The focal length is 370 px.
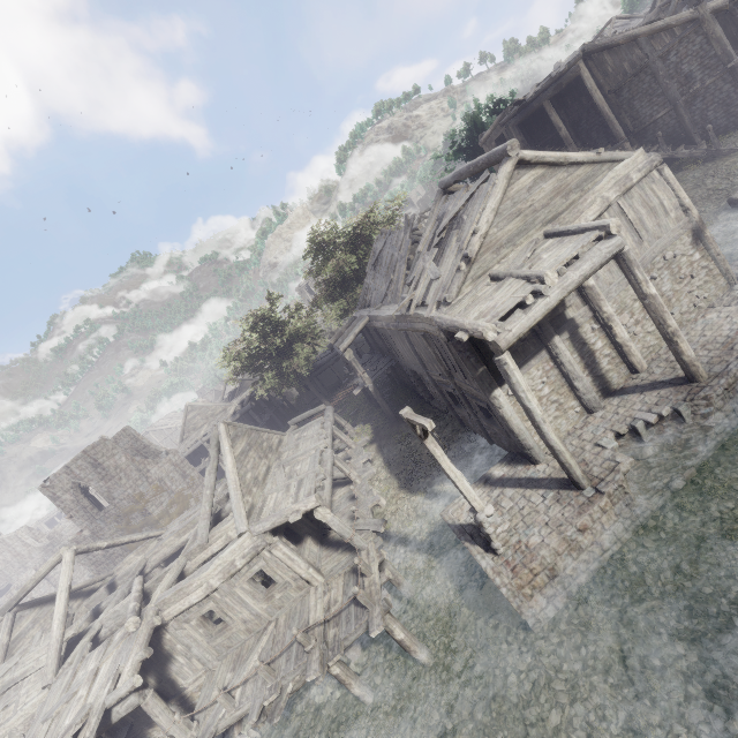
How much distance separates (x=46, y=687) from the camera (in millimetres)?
13031

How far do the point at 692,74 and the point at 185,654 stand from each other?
122 feet

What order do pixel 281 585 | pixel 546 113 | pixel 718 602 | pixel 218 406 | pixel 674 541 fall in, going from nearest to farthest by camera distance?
pixel 718 602 < pixel 674 541 < pixel 281 585 < pixel 546 113 < pixel 218 406

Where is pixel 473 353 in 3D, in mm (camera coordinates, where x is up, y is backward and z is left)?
(478, -11328, -3204)

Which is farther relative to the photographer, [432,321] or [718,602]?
[432,321]

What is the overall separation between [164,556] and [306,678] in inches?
511

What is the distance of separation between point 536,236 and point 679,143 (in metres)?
19.8

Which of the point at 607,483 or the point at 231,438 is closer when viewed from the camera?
the point at 607,483

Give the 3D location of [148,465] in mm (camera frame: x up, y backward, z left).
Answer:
(-7592, -29094, 17411)

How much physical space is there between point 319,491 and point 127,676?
24.3 ft

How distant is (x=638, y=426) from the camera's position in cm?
1073

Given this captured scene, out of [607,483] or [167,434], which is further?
[167,434]

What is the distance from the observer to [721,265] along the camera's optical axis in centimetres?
1309

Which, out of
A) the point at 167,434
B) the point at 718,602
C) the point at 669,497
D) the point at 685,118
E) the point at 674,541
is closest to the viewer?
the point at 718,602

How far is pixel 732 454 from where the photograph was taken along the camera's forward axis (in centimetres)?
960

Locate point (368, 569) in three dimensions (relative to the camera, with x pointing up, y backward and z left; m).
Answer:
(-6.18, -11.40, 0.02)

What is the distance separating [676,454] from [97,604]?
80.8 feet

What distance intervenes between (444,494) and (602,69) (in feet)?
88.9

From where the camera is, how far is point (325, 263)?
102 ft

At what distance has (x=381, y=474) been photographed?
19.3 metres

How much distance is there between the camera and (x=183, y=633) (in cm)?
1282

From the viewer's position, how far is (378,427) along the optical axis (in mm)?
21906

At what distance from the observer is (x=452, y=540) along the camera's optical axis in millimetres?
13539
